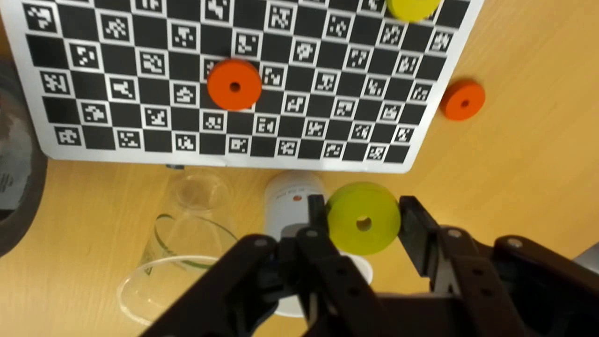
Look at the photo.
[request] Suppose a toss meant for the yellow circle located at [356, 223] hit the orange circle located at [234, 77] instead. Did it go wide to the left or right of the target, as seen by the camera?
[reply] left
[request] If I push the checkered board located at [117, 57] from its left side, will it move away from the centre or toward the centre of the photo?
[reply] toward the centre
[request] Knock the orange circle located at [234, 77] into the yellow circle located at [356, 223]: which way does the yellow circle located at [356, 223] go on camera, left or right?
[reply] right
